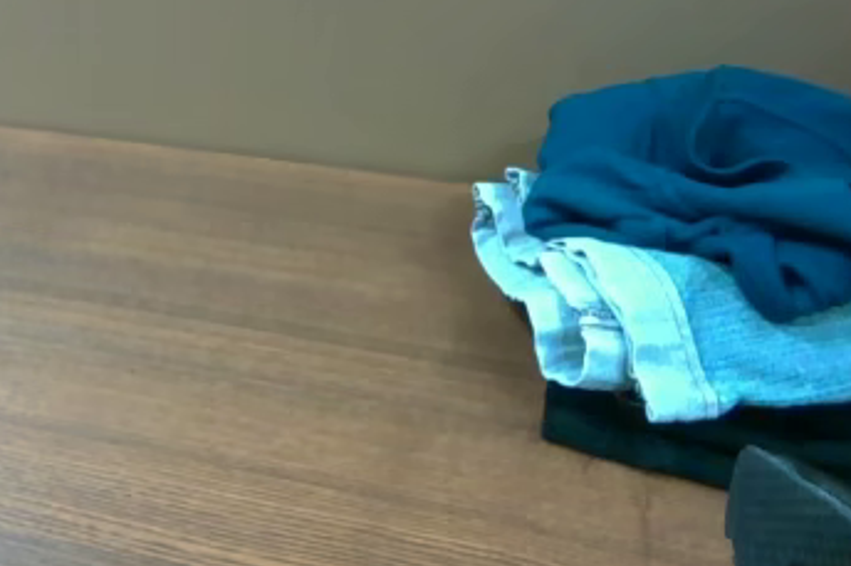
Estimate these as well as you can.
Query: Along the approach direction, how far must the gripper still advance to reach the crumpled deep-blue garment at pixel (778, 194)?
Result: roughly 270 mm
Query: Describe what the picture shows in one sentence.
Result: A pile of dark blue, pale blue and black clothes sits on the right side of a brown wood-grain surface, with part of a dark gripper at the lower right corner.
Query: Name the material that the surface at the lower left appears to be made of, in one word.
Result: wood
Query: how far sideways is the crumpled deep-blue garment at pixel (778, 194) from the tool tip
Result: right: 194 mm
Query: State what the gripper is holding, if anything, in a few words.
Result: nothing visible
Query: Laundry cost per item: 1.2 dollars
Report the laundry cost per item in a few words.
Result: 1.2 dollars
